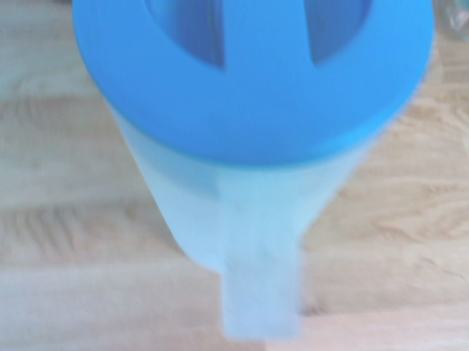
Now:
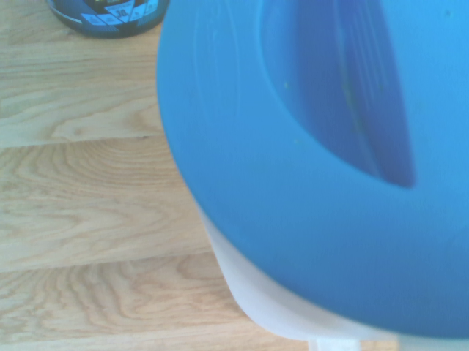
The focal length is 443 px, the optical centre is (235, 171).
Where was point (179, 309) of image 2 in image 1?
[126, 249]
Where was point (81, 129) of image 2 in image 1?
[44, 85]
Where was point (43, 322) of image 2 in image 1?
[3, 257]
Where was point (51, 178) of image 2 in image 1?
[15, 128]
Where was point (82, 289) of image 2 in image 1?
[39, 228]
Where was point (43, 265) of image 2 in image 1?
[4, 206]
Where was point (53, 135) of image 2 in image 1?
[18, 90]
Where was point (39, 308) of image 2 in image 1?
[0, 243]
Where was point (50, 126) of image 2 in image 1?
[16, 81]
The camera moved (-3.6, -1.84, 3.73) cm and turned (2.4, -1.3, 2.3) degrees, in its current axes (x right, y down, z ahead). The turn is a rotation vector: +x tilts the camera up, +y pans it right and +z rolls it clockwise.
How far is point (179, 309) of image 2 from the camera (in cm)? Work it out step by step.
Same point in image 1: (126, 249)
Lens distortion: small
Corrected for the turn = (126, 249) rotated by (-2.4, 1.3, -2.3) degrees = (139, 272)
Parallax in x = 139 - 179 = -40 px
Pixels from centre = 139 - 235 = -96 px
Depth = (focal length × move right - pixels from centre × move ahead) / parallax = (443 × (-3.6) - (-96) × 3.73) / (-40) = (-1594.8 - (-358.08)) / (-40) = -1236.72 / (-40) = 30.9 cm
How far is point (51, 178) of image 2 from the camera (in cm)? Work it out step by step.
Same point in image 1: (15, 128)
Lens distortion: small
Corrected for the turn = (15, 128) rotated by (-2.4, 1.3, -2.3) degrees = (27, 156)
Parallax in x = 27 - 51 = -24 px
Pixels from centre = 27 - 235 = -208 px
Depth = (focal length × move right - pixels from centre × move ahead) / parallax = (443 × (-3.6) - (-208) × 3.73) / (-24) = (-1594.8 - (-775.84)) / (-24) = -818.96 / (-24) = 34.1 cm
